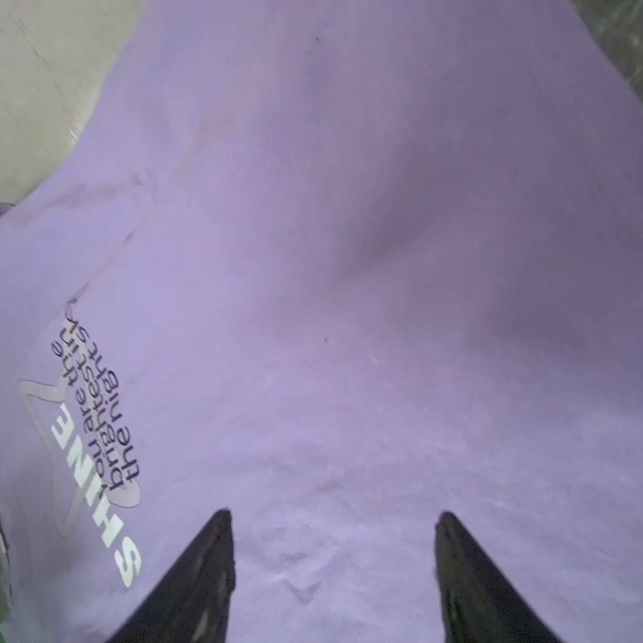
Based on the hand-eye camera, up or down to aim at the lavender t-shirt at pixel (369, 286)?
Up.
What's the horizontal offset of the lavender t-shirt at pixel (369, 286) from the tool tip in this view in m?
0.017 m to the right.
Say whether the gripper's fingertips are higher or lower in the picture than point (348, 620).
Higher.
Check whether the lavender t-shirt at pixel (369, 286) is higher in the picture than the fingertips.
Yes.
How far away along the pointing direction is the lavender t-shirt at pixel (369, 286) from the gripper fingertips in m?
About 0.086 m.
